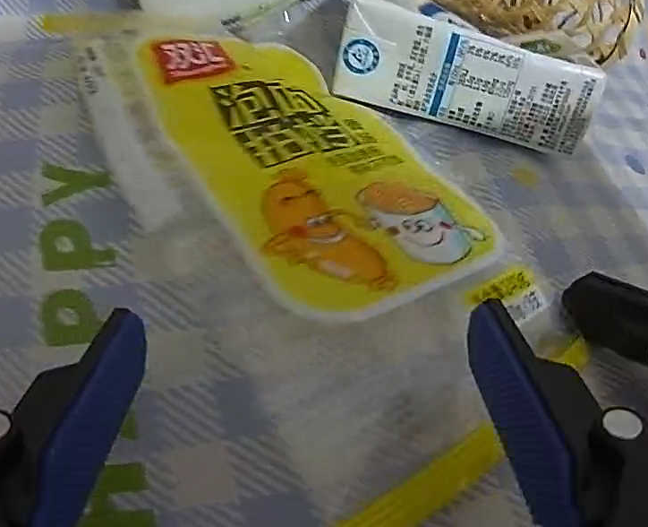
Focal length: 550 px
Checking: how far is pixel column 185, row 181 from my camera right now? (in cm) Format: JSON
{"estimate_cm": 16.4}

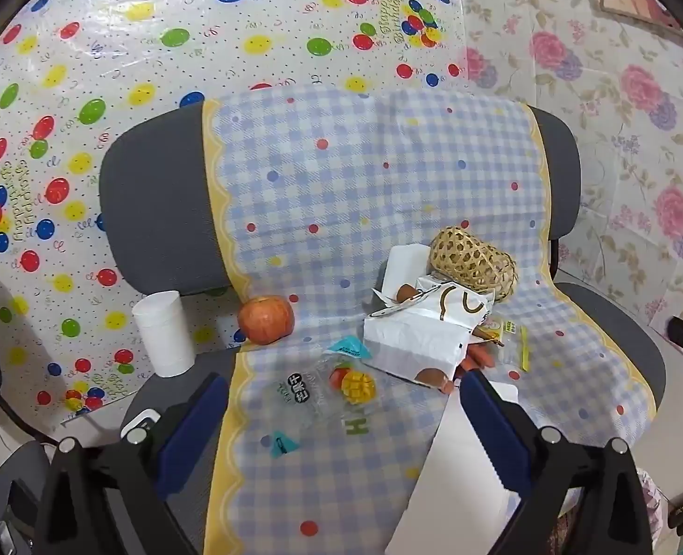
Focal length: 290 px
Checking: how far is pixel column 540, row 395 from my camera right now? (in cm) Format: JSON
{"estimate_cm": 25.6}

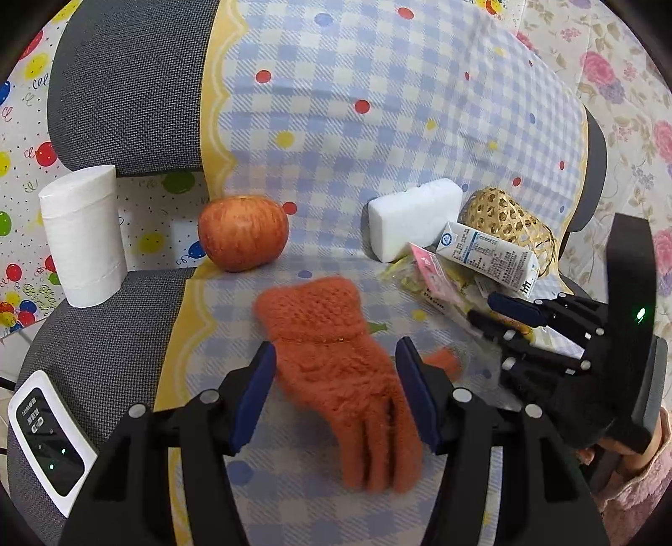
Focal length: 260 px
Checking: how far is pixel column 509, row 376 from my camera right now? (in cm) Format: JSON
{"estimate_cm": 12.1}

